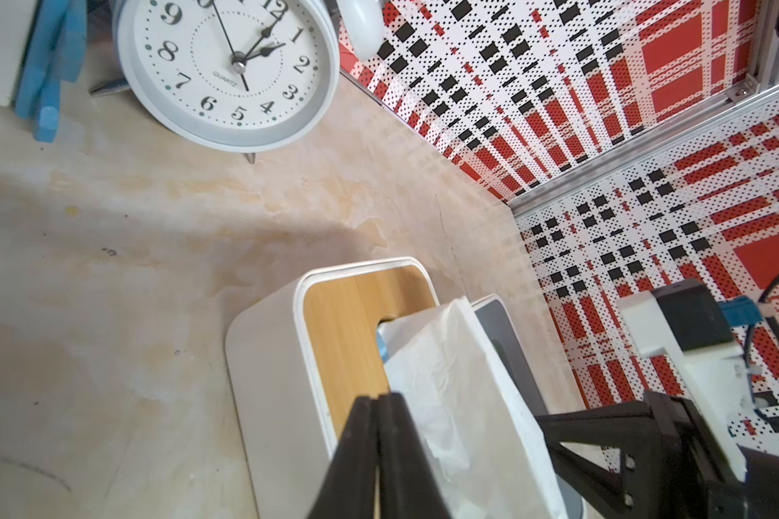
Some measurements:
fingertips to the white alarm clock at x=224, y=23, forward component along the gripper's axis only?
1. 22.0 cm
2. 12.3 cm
2
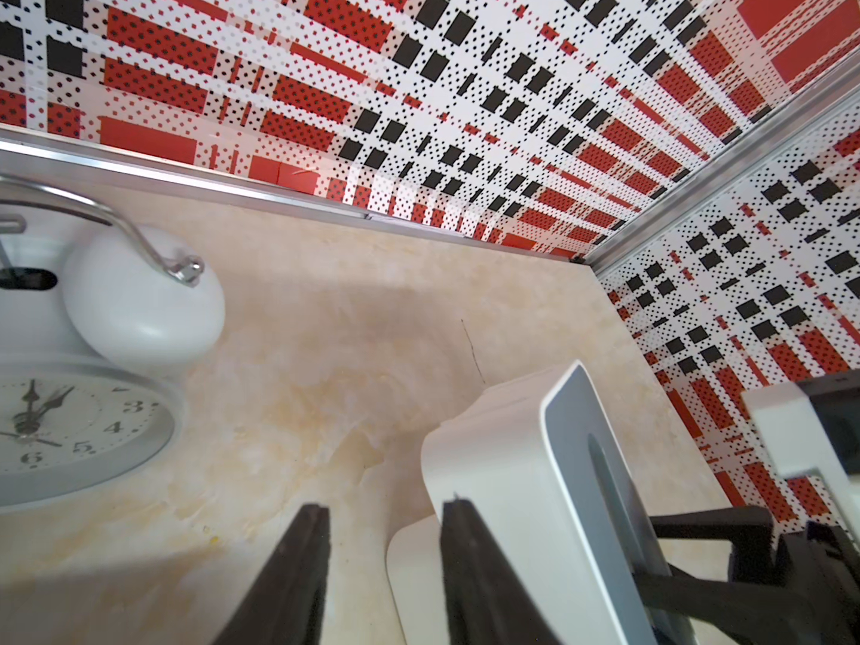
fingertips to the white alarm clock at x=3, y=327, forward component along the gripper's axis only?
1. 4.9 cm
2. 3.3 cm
2
